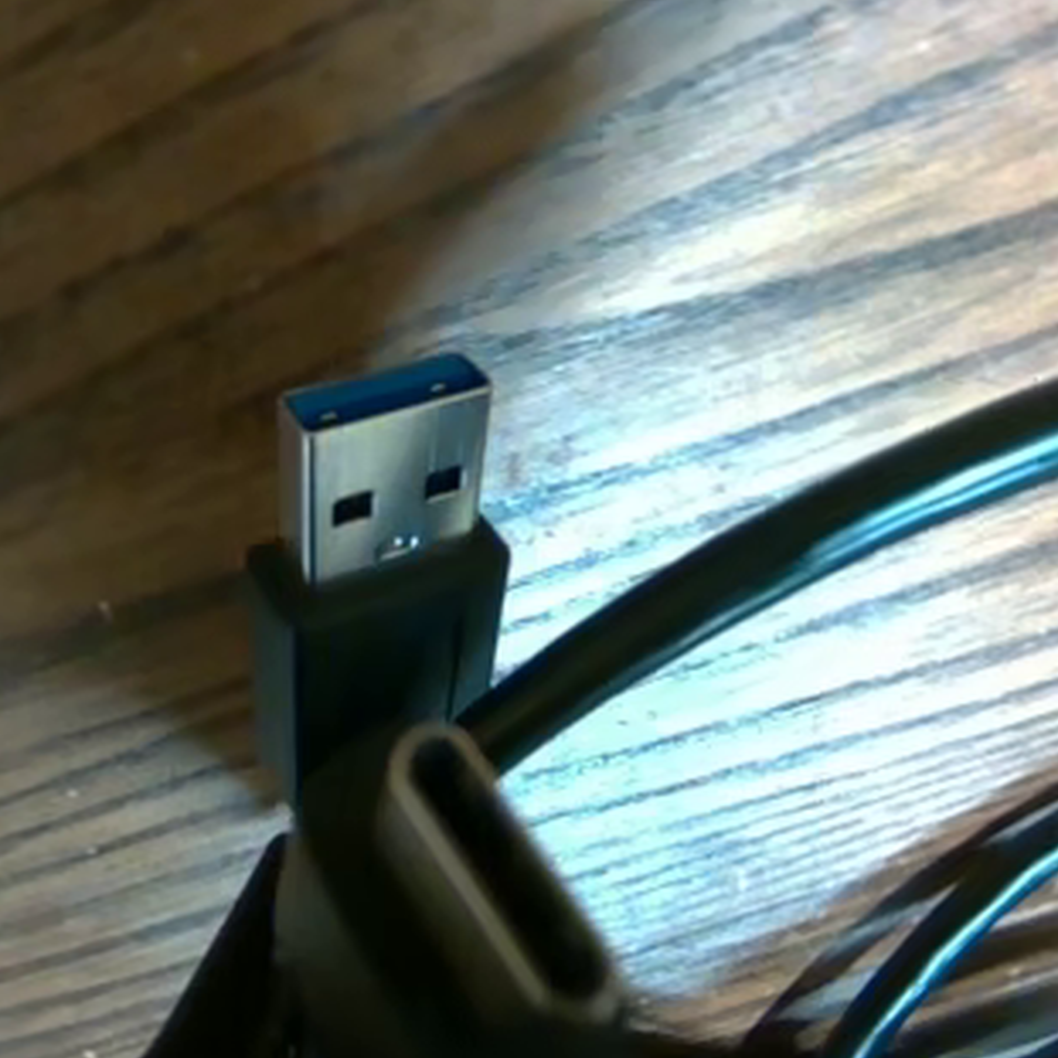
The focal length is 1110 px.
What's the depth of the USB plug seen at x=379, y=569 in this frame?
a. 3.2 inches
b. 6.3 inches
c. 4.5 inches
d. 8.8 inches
a
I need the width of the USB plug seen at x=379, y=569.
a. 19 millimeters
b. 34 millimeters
a
